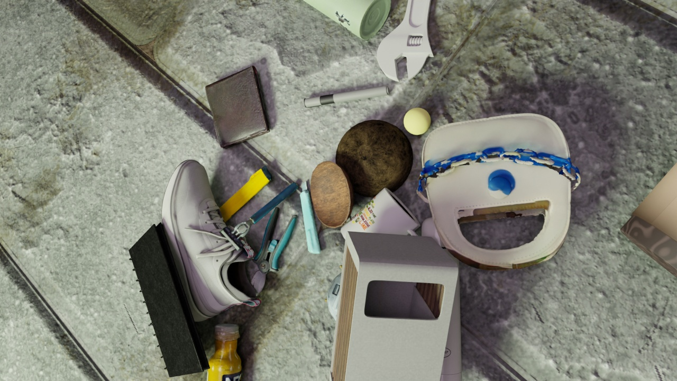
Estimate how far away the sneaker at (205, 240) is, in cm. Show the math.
Edges: (179, 164), (227, 309)
True size across the line of sight ≈ 24.5 cm
Size in the image = √((227 - 179)² + (309 - 164)²) = 153 px
Focal length ≈ 490 px
Distance from the camera = focal length × true size / size in the image = 490 × 24.5 / 153 = 78.5 cm
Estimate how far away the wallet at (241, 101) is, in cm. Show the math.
Edges: (230, 75), (246, 140)
True size across the line of sight ≈ 11.7 cm
Size in the image = √((246 - 230)² + (140 - 75)²) = 67 px
Distance from the camera = focal length × true size / size in the image = 490 × 11.7 / 67 = 85.6 cm
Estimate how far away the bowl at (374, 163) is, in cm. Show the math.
Edges: (335, 158), (413, 158)
True size across the line of sight ≈ 11.8 cm
Size in the image = 413 - 335 = 78 px
Distance from the camera = focal length × true size / size in the image = 490 × 11.8 / 78 = 74.1 cm
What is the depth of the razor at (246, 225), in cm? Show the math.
Edges: (295, 182), (236, 245)
True size across the line of sight ≈ 13.5 cm
Size in the image = √((295 - 236)² + (245 - 182)²) = 86 px
Distance from the camera = focal length × true size / size in the image = 490 × 13.5 / 86 = 76.9 cm
